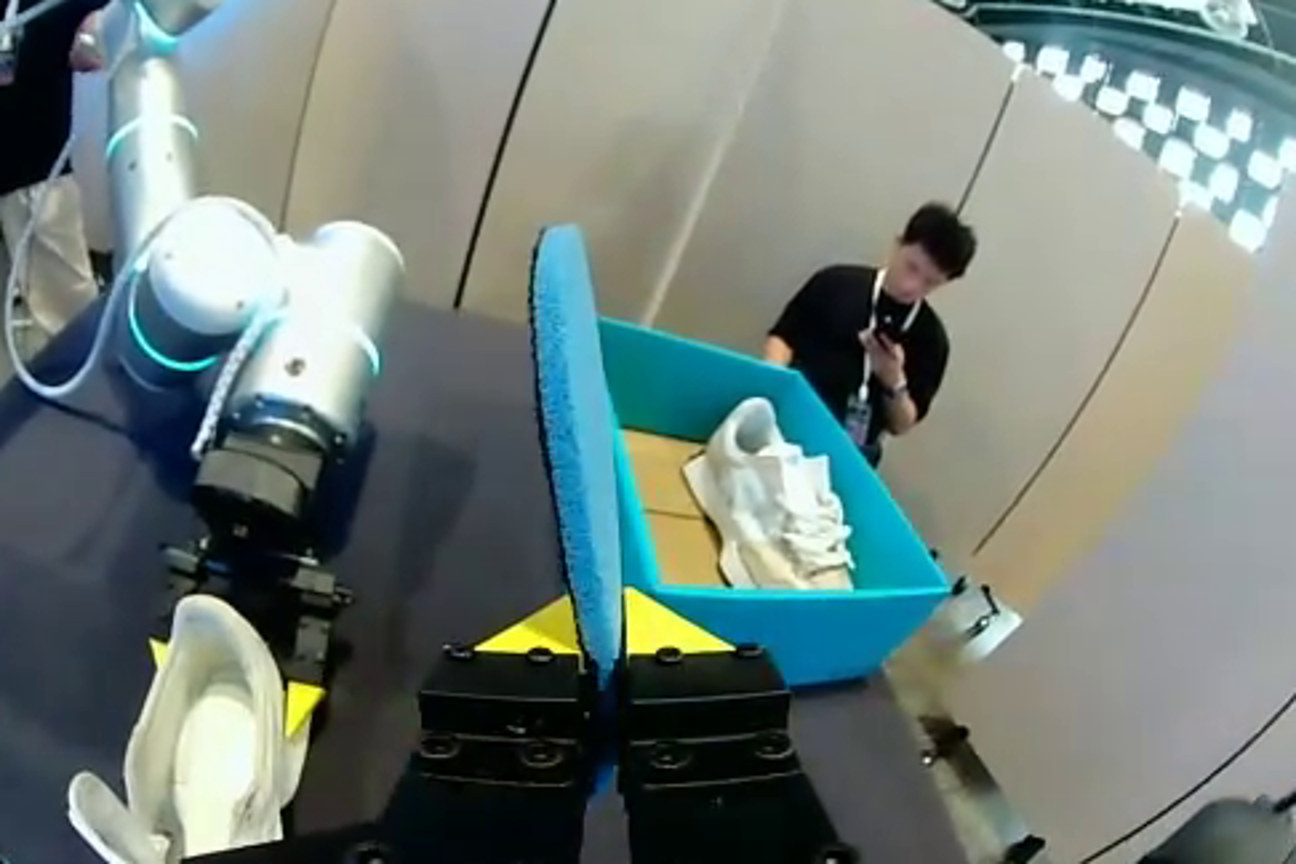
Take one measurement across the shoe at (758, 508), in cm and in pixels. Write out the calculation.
Real span ~ 12.4 cm
Edges: (715, 526), (827, 482)
Apparent span = sqrt((827 - 715)**2 + (526 - 482)**2) = 120 px
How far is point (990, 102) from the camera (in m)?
1.346
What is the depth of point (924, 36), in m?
1.304
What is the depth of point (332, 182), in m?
1.565
